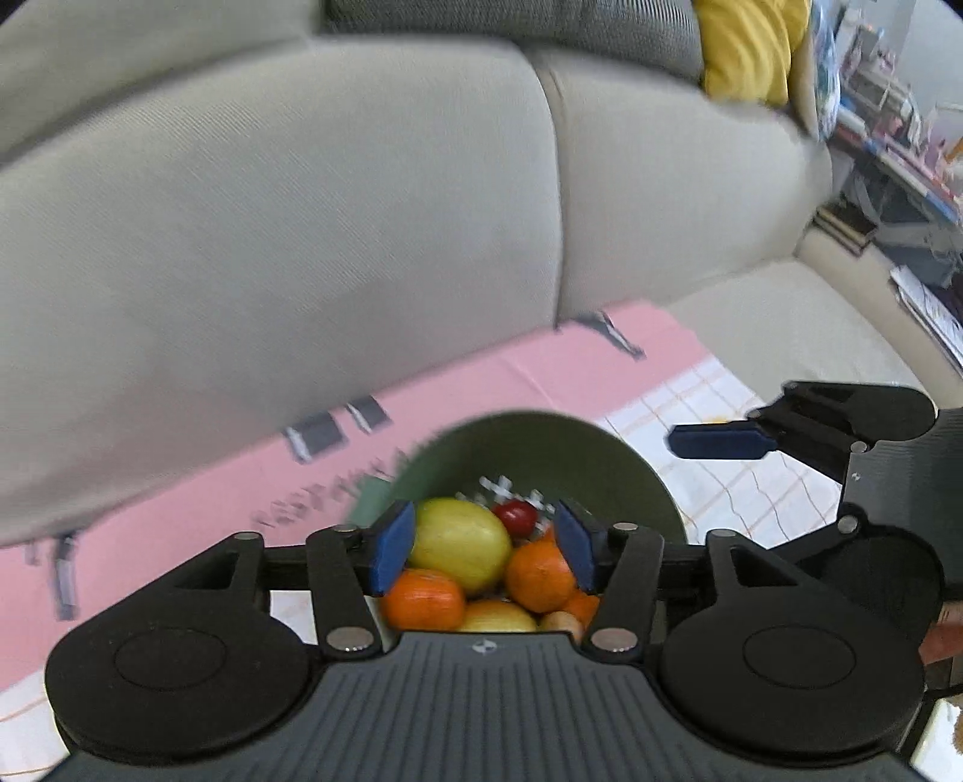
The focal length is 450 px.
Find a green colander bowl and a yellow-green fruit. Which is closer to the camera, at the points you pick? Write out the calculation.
Green colander bowl: at (541, 438), depth ≈ 28.5 cm
Yellow-green fruit: at (460, 544), depth ≈ 24.4 cm
Compare the depths: 24.4 < 28.5
Closer to the camera: yellow-green fruit
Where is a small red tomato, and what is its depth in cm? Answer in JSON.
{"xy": [515, 517], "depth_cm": 28.4}
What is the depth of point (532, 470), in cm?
30.4
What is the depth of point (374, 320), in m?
0.334
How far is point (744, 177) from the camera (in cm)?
51.7
